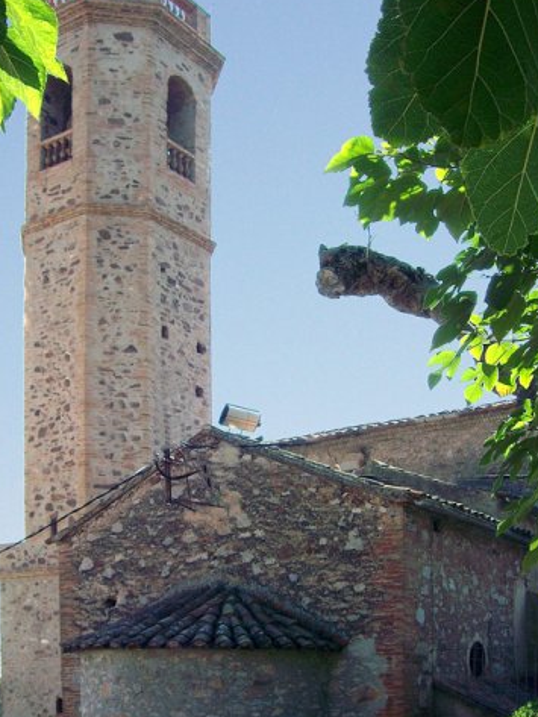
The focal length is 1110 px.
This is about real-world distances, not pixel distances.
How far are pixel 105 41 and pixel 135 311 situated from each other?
5.09 metres

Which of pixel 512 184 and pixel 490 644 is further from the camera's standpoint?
pixel 490 644

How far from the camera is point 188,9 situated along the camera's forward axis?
2219 centimetres

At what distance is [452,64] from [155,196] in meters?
19.7

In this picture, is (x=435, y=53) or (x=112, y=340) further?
(x=112, y=340)

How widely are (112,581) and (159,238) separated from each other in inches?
326

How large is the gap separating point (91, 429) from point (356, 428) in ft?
15.8

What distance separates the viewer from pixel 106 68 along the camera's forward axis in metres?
20.6

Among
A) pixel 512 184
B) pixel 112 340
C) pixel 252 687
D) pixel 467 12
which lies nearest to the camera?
pixel 467 12

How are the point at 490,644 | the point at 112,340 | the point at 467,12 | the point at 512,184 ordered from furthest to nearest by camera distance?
the point at 112,340 > the point at 490,644 > the point at 512,184 > the point at 467,12

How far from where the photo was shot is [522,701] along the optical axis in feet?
41.2

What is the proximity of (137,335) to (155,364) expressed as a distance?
608mm

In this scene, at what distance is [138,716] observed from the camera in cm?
1152

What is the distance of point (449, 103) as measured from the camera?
1.20 m

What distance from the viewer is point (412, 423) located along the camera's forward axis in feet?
65.0

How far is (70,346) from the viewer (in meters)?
19.7

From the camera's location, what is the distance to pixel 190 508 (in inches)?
528

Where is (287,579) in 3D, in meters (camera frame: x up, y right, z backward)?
(-2.53, 0.21, -12.70)

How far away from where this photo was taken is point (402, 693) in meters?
11.7

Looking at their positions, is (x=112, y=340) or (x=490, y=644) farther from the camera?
(x=112, y=340)

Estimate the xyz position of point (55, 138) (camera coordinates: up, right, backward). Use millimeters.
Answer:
(4114, -4001, -21068)

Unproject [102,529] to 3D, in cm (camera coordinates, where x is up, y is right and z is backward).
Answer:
(-216, -210, -1405)

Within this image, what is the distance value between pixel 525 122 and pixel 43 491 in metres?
19.1
